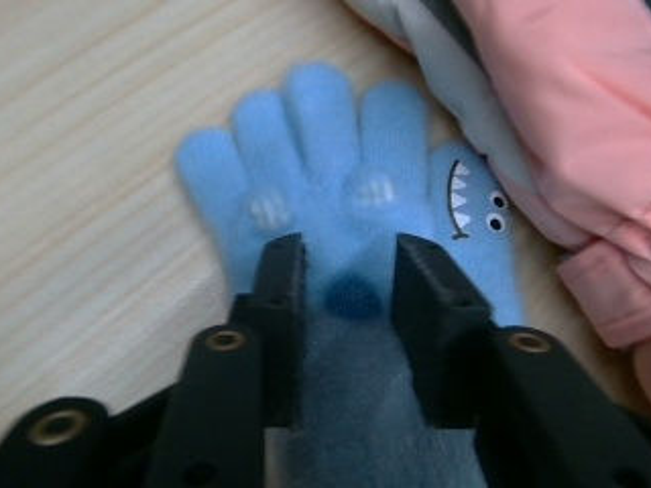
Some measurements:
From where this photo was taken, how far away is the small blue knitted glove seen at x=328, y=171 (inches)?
Around 4.5 inches.
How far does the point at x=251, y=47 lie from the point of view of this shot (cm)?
It's roughly 14.4 centimeters from the lens.
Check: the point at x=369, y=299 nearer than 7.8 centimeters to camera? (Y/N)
N
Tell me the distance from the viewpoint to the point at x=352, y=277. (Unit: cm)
9.9 centimeters or so.
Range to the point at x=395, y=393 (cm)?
Approximately 9.2 centimeters.
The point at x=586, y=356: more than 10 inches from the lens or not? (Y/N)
N
